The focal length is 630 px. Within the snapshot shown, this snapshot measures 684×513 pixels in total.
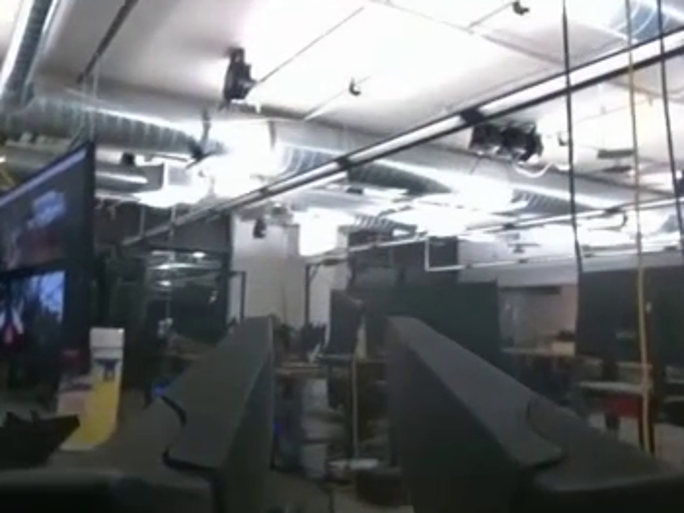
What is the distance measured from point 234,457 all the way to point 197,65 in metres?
4.358

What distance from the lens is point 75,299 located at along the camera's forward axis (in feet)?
3.193

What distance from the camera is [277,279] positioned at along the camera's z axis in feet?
17.177

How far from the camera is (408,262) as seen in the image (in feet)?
17.799

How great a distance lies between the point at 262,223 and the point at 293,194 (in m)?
0.377

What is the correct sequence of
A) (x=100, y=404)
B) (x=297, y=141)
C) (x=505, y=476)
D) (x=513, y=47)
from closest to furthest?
(x=505, y=476), (x=100, y=404), (x=513, y=47), (x=297, y=141)

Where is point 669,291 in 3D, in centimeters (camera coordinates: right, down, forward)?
(134.6, 14.2, 277.1)

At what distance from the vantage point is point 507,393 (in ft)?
0.261

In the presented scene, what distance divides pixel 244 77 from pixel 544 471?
4354 mm

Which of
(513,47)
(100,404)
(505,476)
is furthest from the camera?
(513,47)

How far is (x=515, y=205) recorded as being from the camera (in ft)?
18.423

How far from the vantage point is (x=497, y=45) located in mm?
3988

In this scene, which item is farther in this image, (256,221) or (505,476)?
(256,221)

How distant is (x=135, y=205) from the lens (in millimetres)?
5121

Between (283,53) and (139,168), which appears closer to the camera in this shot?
(283,53)

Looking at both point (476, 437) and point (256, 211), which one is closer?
point (476, 437)

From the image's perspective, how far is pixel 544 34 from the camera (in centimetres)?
387.7

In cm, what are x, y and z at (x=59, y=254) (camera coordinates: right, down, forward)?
(-48.2, -0.3, 103.1)

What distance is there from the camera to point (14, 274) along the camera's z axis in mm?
1208

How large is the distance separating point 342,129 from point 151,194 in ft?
5.482

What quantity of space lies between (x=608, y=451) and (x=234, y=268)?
5.207 m

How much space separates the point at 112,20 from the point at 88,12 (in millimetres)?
136

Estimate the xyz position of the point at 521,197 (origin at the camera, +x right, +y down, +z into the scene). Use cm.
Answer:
(152.6, -51.1, 563.8)
